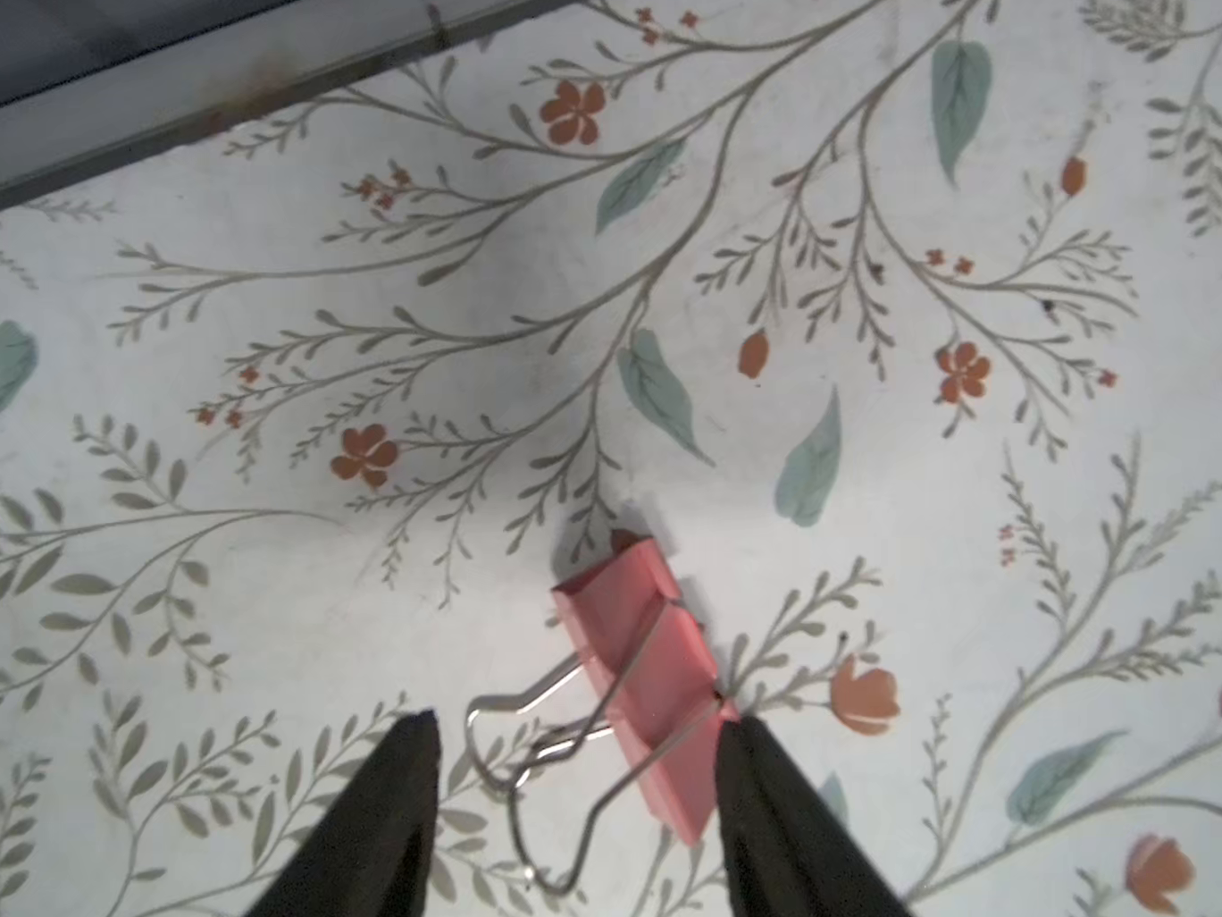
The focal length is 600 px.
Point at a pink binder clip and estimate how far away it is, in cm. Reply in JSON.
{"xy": [642, 651], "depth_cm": 13.2}
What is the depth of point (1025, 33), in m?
0.146
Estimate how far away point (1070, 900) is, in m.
0.135
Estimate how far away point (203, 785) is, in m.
0.138
